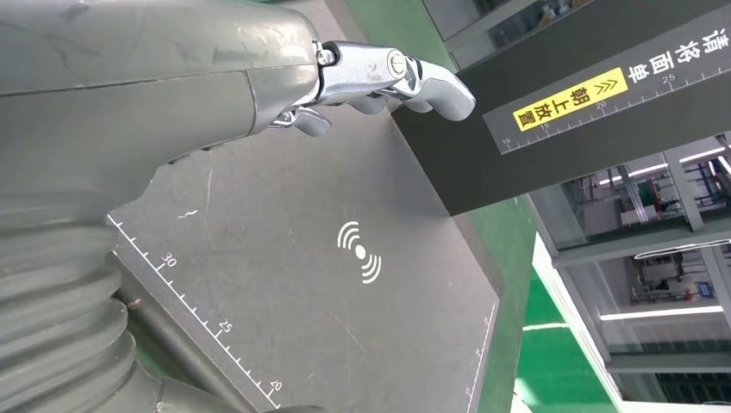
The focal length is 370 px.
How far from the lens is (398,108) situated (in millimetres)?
394
